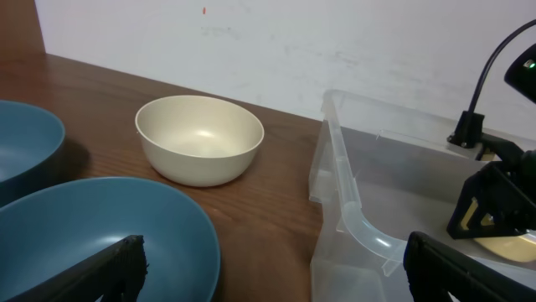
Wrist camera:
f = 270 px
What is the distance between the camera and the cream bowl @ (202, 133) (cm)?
43.9
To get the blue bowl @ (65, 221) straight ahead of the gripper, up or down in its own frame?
down
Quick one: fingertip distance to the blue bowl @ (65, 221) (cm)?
23.5
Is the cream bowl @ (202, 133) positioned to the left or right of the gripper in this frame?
left
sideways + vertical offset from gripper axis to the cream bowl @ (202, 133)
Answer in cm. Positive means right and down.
-10.9, 9.5
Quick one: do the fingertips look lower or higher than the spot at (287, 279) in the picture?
higher
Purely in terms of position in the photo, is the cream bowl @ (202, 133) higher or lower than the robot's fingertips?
higher
